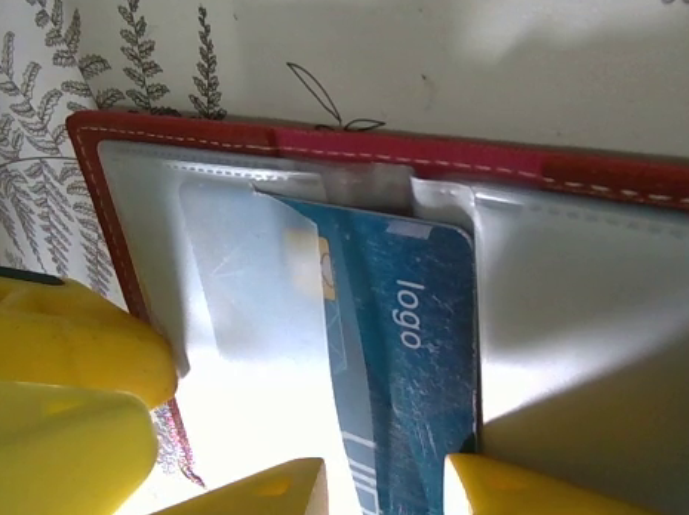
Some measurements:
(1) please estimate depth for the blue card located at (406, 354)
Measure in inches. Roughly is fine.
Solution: 3 in
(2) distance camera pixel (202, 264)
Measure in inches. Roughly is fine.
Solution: 4 in
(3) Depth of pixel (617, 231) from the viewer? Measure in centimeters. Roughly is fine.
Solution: 6 cm
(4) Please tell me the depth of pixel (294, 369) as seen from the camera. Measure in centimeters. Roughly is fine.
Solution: 11 cm
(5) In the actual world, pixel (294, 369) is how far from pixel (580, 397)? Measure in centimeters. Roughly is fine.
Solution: 5 cm
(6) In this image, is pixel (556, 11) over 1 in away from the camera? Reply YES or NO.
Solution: YES
